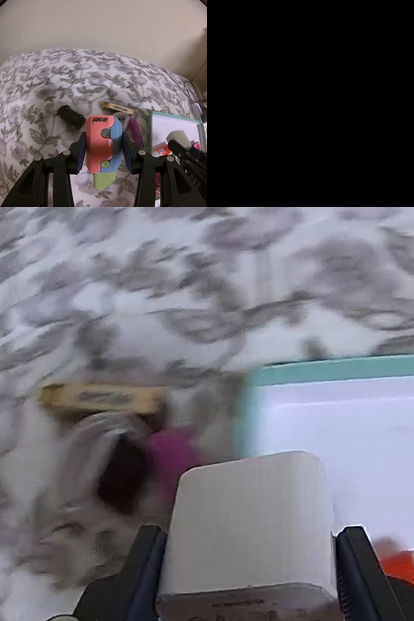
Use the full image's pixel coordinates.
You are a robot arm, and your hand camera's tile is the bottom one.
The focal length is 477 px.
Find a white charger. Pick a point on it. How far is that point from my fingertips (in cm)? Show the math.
Where the fingertips would meet: at (249, 544), depth ≈ 12.9 cm
White charger: at (249, 541), depth ≈ 10.5 cm
Forward = object depth − fingertip depth = 10.5 − 12.9 = -2.4 cm
Right of the fingertips ≈ 0.0 cm
Down from the fingertips ≈ -0.8 cm
Straight-line distance = √(forward² + right² + down²) = √((-2.4)² + 0.0² + (-0.8)²) = 2.5 cm
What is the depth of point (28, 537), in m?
0.240
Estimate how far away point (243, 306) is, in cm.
28.3
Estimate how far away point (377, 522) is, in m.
0.202
